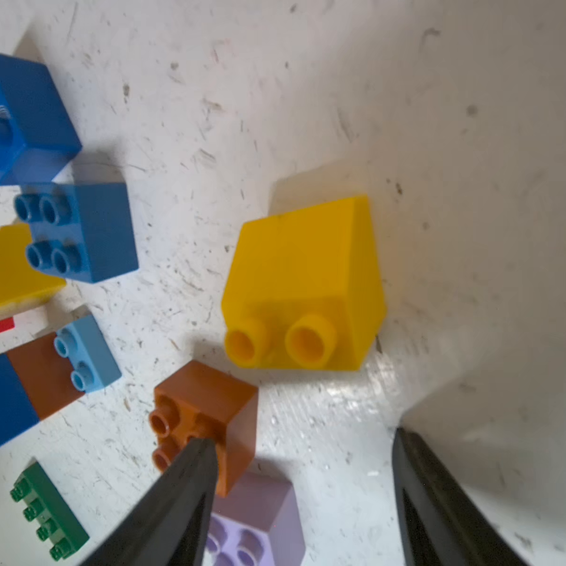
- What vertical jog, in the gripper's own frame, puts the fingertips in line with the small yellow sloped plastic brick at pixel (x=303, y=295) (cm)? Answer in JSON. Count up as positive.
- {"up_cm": 5.3}
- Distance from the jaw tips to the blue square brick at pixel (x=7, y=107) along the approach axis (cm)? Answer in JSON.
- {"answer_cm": 5.6}
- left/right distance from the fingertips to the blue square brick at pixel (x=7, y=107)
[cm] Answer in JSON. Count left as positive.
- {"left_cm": 10.0}
